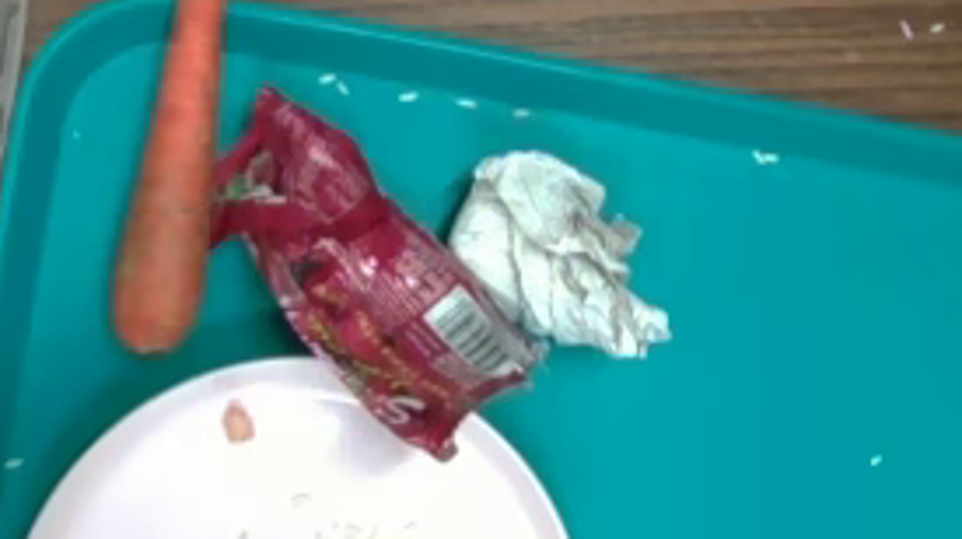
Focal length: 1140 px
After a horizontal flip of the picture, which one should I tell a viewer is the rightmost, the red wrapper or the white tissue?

the red wrapper

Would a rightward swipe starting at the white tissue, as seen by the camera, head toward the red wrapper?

no

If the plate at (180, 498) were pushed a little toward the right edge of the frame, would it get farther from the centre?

no

